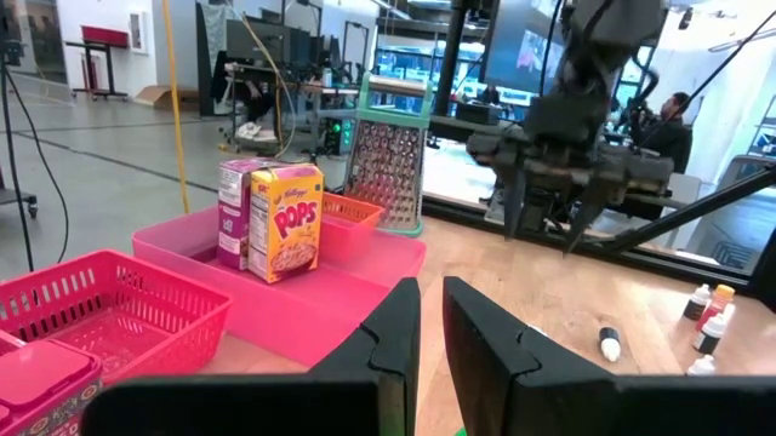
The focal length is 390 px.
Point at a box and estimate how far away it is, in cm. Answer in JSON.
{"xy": [286, 188], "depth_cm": 41.9}
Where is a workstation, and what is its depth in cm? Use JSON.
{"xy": [521, 300], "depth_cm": 49.2}
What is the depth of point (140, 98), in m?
5.588
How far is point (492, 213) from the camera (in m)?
0.749
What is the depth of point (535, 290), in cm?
52.6
